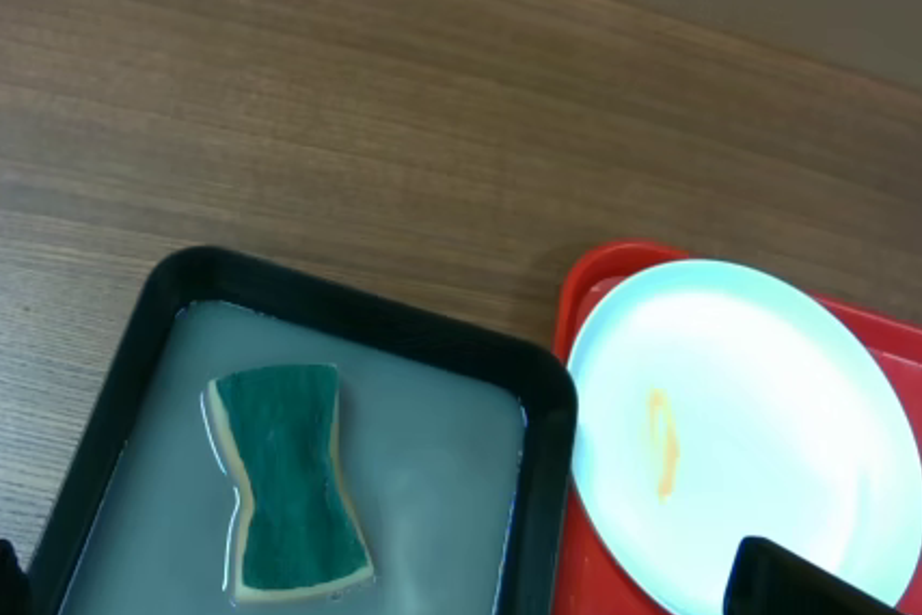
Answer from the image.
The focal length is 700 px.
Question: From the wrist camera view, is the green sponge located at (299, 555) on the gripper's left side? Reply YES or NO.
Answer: YES

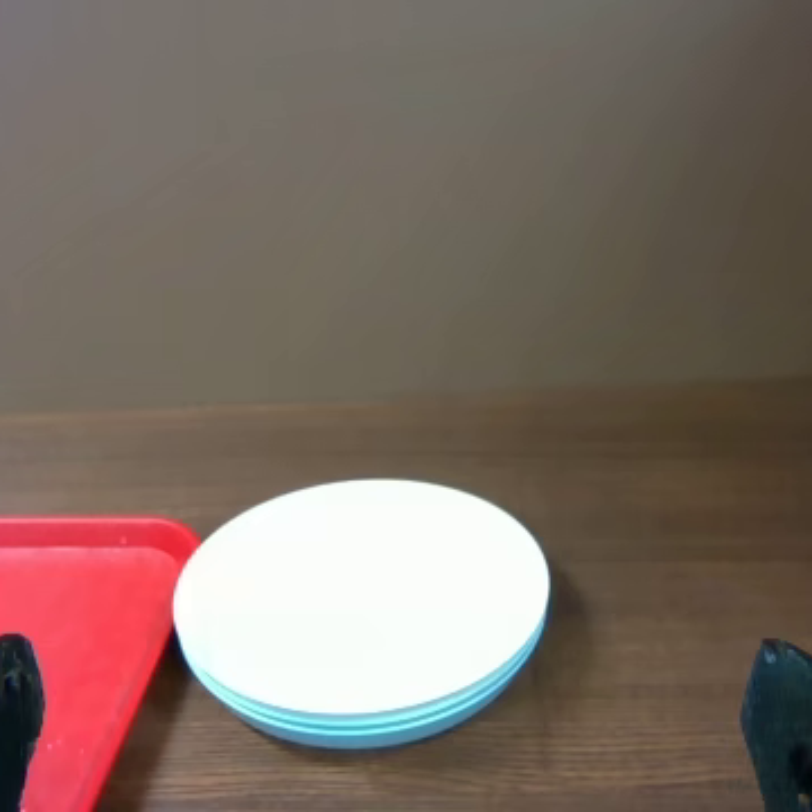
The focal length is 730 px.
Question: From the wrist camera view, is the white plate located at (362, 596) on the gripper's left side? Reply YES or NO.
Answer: YES

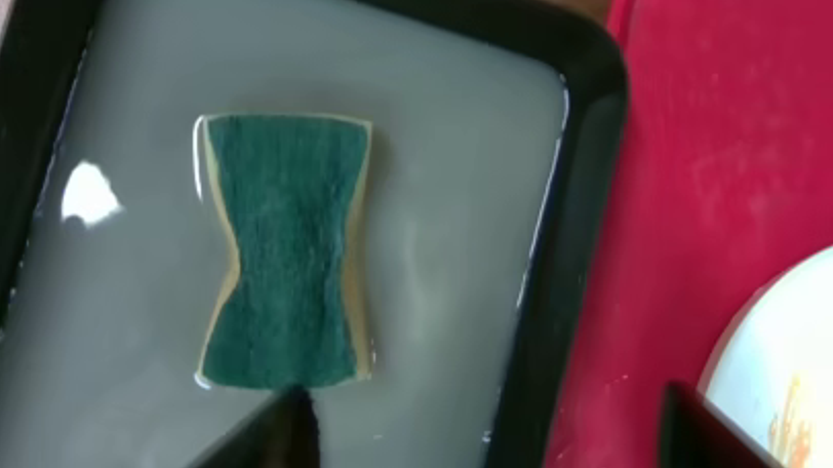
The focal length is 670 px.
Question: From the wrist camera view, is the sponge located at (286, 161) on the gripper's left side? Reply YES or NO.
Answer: YES

